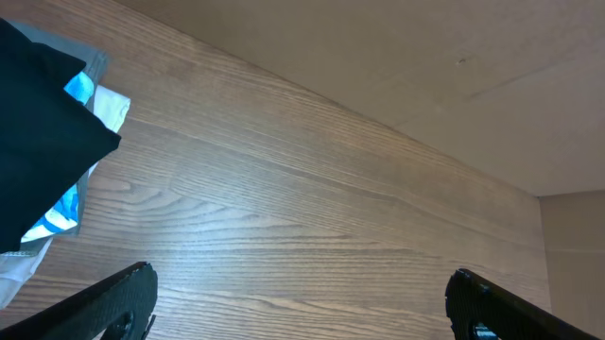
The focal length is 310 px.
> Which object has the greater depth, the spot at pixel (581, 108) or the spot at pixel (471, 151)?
The spot at pixel (471, 151), I'd say.
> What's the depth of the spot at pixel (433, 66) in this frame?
About 47.0 cm.
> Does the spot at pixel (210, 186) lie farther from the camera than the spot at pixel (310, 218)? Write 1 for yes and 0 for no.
0
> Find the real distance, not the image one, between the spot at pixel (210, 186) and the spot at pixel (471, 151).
Roughly 61.9 cm in a straight line.
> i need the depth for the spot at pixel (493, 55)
Somewhere near 42.5 cm.
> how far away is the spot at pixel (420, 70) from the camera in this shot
Maybe 48.2 cm.
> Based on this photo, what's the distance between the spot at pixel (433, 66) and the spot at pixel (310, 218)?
It's about 31.5 cm.
